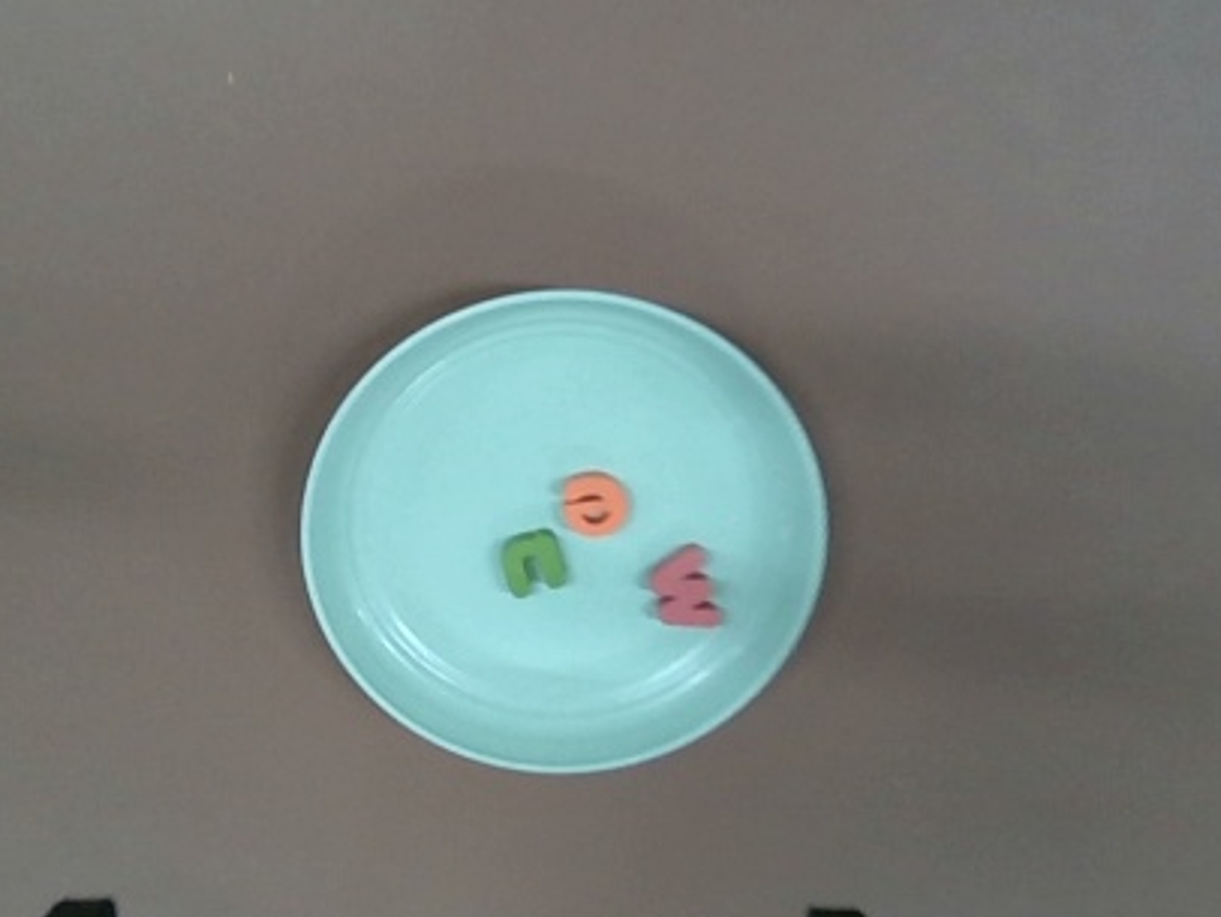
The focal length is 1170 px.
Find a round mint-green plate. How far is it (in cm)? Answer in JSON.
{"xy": [452, 452], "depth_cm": 44.8}
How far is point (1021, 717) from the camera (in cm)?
49.7
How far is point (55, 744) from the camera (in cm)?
50.4
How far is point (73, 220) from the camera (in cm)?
42.3
